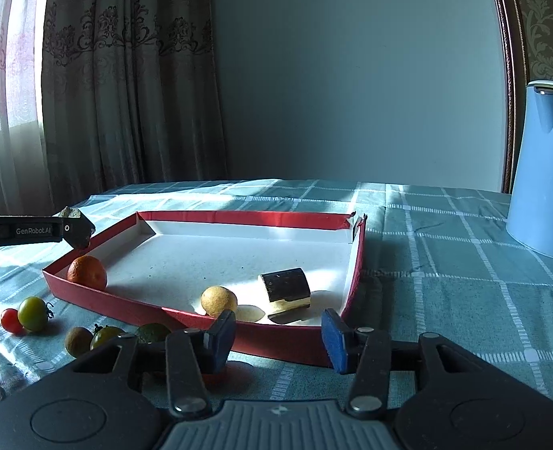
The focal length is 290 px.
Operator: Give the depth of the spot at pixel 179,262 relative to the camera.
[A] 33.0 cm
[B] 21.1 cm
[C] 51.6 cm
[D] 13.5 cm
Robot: A
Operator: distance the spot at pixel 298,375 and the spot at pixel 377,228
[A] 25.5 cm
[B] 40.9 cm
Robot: A
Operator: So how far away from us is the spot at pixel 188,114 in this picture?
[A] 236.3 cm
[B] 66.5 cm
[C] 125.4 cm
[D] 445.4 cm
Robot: C
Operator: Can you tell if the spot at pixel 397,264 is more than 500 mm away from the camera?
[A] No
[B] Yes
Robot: A
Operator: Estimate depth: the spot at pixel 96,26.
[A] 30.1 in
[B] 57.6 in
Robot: A
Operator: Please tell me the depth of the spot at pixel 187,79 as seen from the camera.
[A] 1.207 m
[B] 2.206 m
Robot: A
